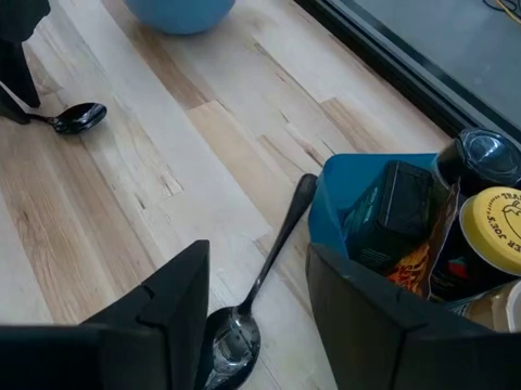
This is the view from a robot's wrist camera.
Query: which way from the jaws is the yellow-lidded jar at pixel column 505, row 244 in the image, right or left?
Result: Right.
Query: hey, in this photo is the yellow-lidded jar at pixel column 505, row 244 on the left or right side of the black spoon at pixel column 230, row 348?
Result: Right.
Query: On screen, is the black spoon at pixel column 230, row 348 positioned down or up compared with the yellow-lidded jar at pixel column 505, row 244?
Result: Down.
